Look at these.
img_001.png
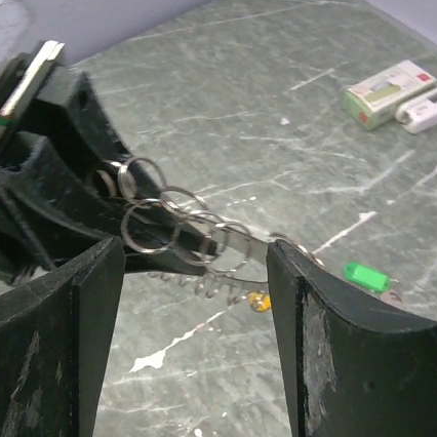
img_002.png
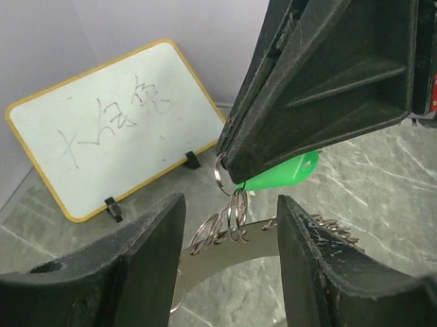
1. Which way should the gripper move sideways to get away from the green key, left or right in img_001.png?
left
